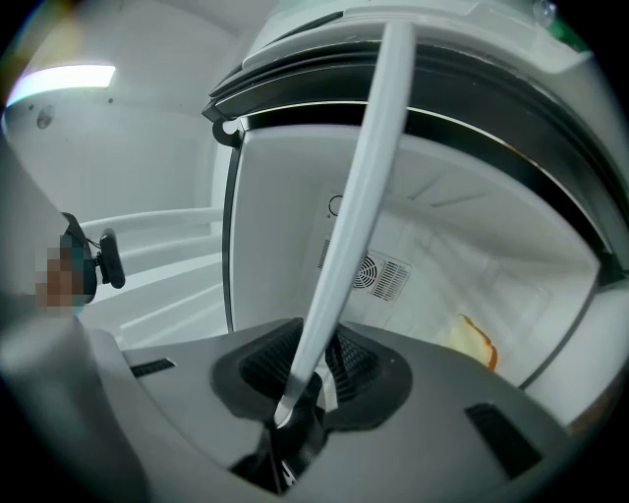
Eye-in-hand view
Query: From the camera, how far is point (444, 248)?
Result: 0.232 m
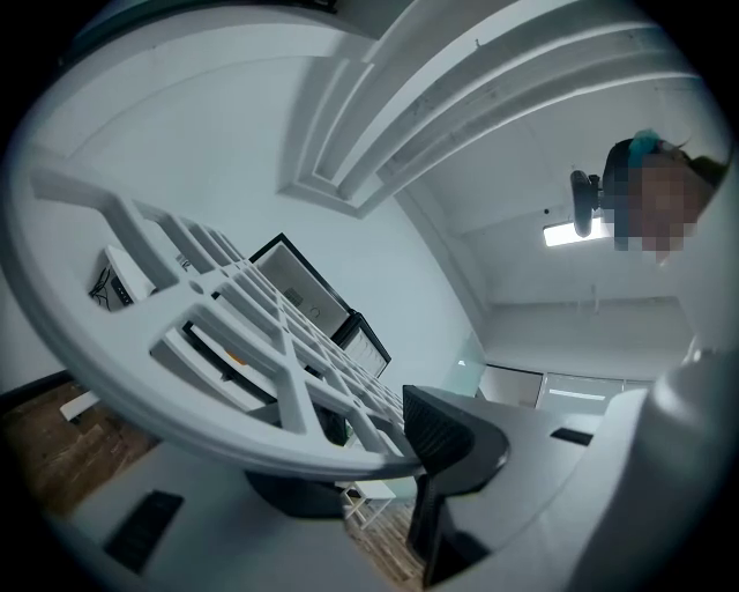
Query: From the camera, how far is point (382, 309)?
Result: 1.409 m
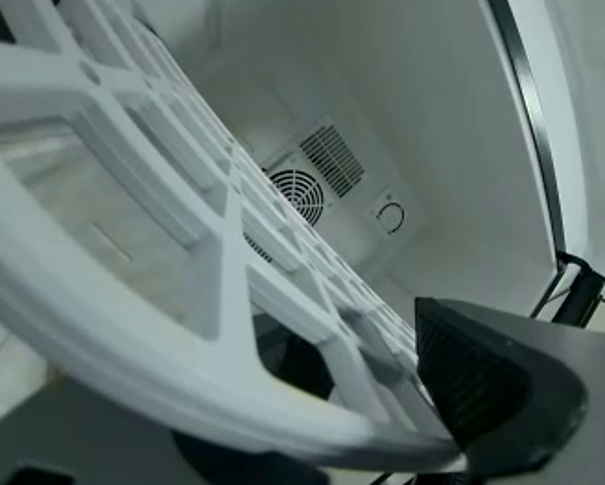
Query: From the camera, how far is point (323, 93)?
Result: 0.282 m
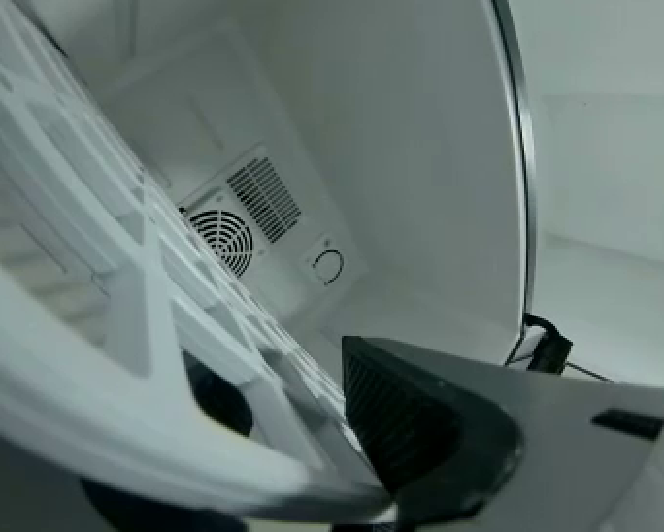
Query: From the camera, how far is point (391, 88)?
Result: 0.153 m
